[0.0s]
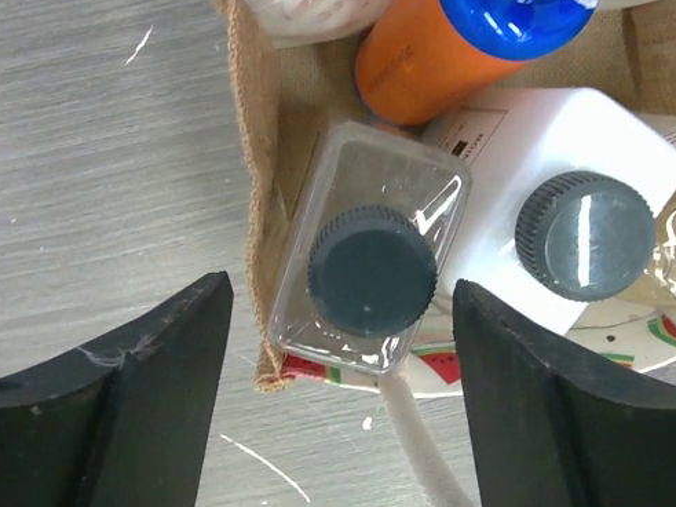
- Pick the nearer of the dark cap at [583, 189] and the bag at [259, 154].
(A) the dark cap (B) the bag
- A
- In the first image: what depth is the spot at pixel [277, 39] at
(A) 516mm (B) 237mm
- B
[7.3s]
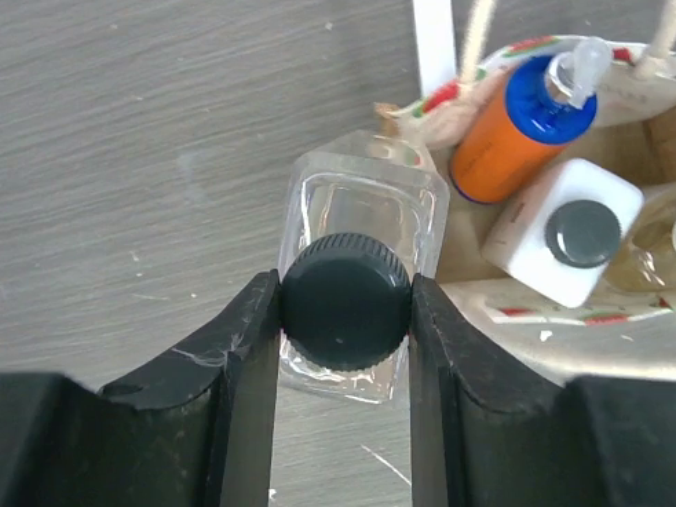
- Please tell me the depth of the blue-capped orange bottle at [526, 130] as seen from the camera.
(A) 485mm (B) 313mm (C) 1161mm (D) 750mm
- B
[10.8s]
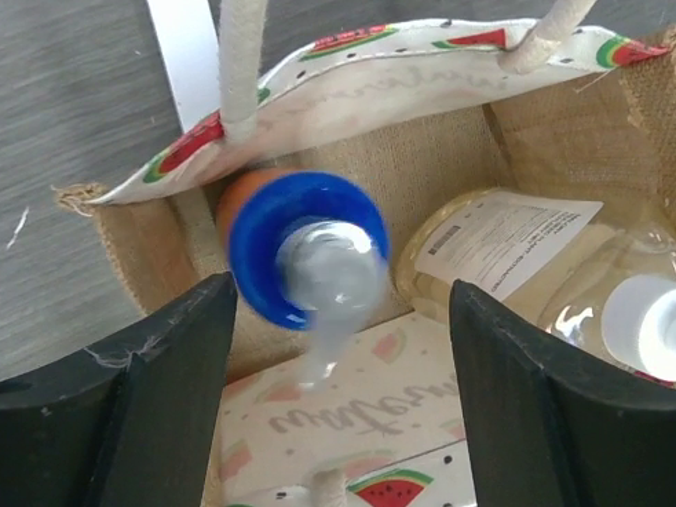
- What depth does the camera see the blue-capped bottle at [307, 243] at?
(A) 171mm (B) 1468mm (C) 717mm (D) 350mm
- A
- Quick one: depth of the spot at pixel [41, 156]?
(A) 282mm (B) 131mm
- A
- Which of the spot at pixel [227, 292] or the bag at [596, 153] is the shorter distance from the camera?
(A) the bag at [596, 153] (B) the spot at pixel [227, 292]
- B
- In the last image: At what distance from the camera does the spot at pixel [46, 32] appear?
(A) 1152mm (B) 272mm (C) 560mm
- B
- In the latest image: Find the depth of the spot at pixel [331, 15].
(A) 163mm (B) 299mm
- B
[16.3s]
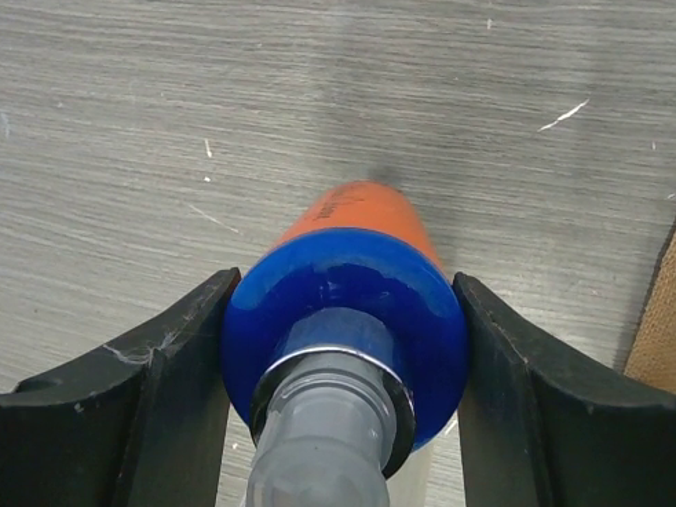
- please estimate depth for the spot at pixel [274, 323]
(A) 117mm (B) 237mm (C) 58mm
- A
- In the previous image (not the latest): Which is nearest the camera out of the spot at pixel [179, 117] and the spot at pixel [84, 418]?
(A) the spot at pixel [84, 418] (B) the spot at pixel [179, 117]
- A
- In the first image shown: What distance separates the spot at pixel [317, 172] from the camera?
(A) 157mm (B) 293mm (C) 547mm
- A
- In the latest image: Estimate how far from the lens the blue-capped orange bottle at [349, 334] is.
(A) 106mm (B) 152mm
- A
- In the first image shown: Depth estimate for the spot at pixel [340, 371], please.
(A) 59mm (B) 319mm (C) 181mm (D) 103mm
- C
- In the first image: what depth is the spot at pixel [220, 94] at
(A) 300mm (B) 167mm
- A
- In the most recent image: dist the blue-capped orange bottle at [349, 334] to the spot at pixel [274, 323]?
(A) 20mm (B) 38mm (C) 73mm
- A
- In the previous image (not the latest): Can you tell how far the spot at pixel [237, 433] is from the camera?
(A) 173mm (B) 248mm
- B
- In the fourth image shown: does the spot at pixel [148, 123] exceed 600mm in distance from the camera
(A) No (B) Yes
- A
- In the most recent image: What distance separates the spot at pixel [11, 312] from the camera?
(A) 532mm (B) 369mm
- B
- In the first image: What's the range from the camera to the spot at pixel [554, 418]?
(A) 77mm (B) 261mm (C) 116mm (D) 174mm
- A
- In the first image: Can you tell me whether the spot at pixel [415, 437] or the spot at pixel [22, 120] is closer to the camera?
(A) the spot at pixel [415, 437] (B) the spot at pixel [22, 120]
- A
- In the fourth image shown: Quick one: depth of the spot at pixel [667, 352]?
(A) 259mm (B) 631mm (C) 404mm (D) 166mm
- A
